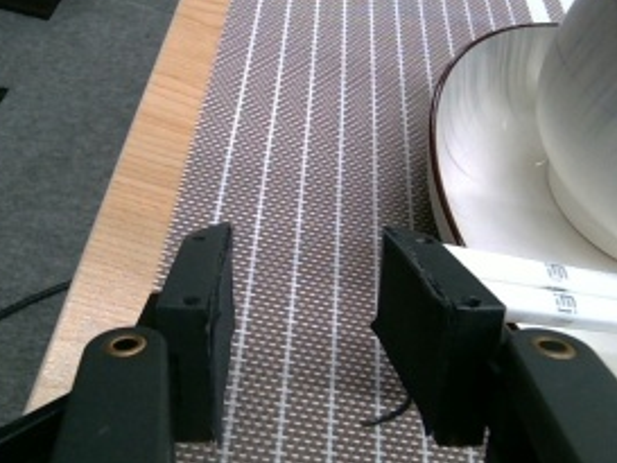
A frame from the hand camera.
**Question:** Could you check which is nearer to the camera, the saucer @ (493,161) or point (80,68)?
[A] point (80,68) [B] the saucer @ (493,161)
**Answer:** B

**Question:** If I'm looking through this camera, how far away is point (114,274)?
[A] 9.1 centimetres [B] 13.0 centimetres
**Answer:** B

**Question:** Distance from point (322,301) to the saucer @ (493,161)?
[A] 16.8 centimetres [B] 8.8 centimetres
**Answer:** B

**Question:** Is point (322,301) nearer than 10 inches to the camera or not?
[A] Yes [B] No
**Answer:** A

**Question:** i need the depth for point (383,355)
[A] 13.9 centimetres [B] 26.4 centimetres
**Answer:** A

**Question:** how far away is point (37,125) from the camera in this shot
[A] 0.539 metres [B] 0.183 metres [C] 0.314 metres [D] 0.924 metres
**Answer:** D

